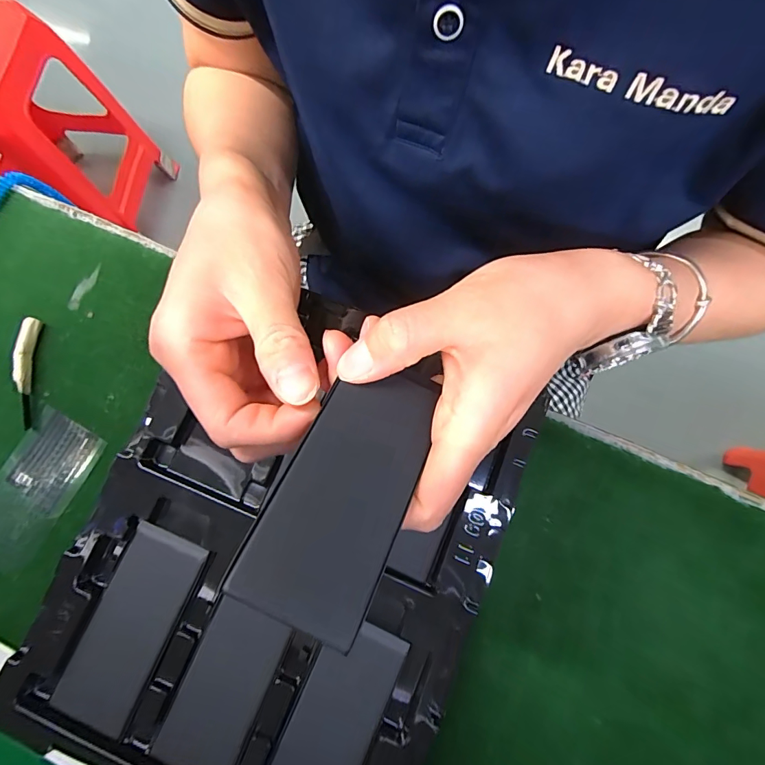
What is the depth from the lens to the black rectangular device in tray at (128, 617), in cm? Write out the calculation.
Edge pixels: (174, 534), (80, 723)
True span across the line of sight ≈ 11.3 cm
Apparent span = √((174 - 80)² + (723 - 534)²) = 211 px
Focal length ≈ 420 px
Depth = focal length × true span / apparent span = 420 × 11.3 / 211 = 22.5 cm
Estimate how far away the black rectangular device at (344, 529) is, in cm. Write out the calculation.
Edge pixels: (409, 371), (283, 624)
True span across the line of sight ≈ 10.0 cm
Apparent span = √((409 - 283)² + (624 - 371)²) = 283 px
Depth = focal length × true span / apparent span = 420 × 10.0 / 283 = 14.8 cm
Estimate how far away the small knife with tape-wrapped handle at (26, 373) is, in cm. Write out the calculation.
Edge pixels: (37, 319), (24, 429)
True span across the line of sight ≈ 8.5 cm
Apparent span = √((37 - 24)² + (429 - 319)²) = 111 px
Depth = focal length × true span / apparent span = 420 × 8.5 / 111 = 32.2 cm
